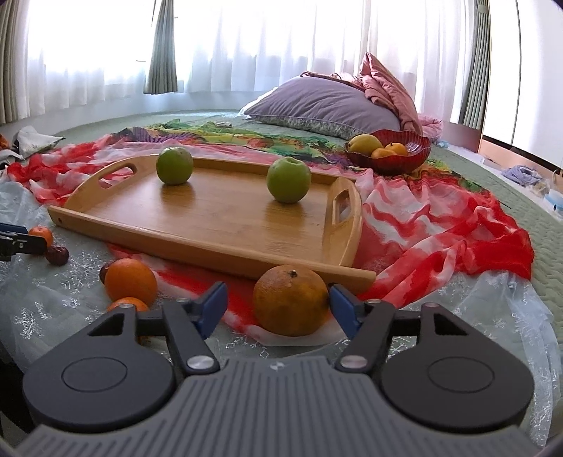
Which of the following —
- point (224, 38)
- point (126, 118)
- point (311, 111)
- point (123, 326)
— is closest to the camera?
point (123, 326)

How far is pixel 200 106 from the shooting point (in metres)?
1.727

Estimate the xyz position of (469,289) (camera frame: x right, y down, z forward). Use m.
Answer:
(0.185, 0.064, 0.199)

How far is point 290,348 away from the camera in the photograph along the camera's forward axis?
0.151 m

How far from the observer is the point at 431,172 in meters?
0.491

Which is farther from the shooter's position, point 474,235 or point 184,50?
point 184,50

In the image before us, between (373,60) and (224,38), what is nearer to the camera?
(373,60)

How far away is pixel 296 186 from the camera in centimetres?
30.8

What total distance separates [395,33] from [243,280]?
5.947 ft

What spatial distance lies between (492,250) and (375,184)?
0.253 meters

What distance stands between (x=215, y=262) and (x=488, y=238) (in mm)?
354

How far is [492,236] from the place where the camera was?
28.3 centimetres

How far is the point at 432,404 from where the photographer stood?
0.038 m

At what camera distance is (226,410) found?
1.62 inches

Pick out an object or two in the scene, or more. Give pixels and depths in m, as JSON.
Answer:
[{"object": "large dull orange", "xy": [290, 300], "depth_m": 0.144}, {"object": "red bowl", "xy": [394, 166], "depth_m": 0.505}]

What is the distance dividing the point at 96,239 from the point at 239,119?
109.1 cm

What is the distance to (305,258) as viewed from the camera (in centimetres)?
23.3

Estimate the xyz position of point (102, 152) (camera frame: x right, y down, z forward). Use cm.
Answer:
(-43.4, -17.6, 52.7)
